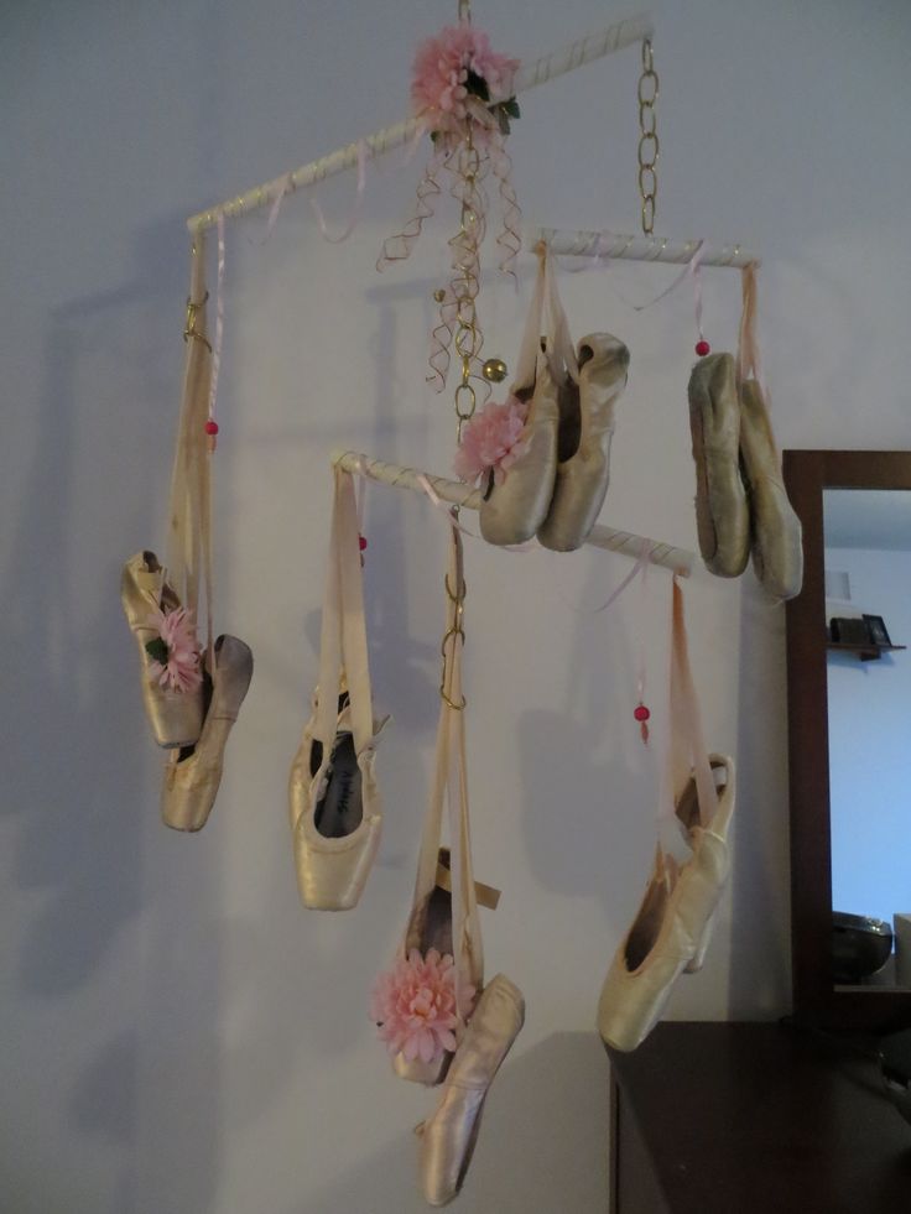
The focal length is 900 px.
### camera-to-hanging string @ <218, 337> minus camera-to-pointe shoe @ <670, 921> in centimeters?
12.2 centimetres

### camera-to-pixel <78, 519> minus camera-to-gold chain @ <466, 287> in centimeters?
27.8 centimetres

### camera-to-pixel <607, 890> minus camera-to-horizontal hanging rod @ <414, 124> in centimeters?
32.5 centimetres

### How far from the camera would you say pixel <765, 118> is in centimeters?
102.2 centimetres

### the depth at pixel <38, 328> in centimeters?
99.8 centimetres

### Now find how far the hanging string @ <218, 337> is from pixel <765, 118>. Measure in centimeters.
68.7 centimetres

